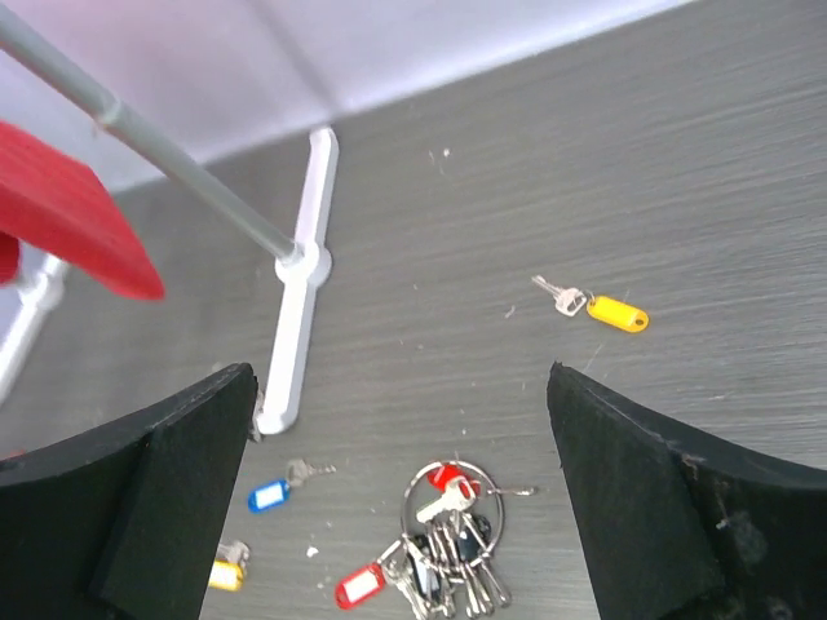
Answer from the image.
What is the current distance between the fingertips and the blue-tagged key near (272, 496)?
(A) 54 centimetres (B) 38 centimetres
-> (B) 38 centimetres
left or right of the gripper, the red-tagged key near (366, 581)?
(A) left (B) right
-> (A) left
Along the approach axis only, how far from the fingertips to the yellow tag near (610, 310)?
(A) 87 centimetres (B) 18 centimetres (C) 40 centimetres (D) 189 centimetres
-> (B) 18 centimetres
What's the sideways correction so the jaws line up with the yellow tag near (610, 310)?
(A) right 17 centimetres (B) left 17 centimetres
-> (A) right 17 centimetres
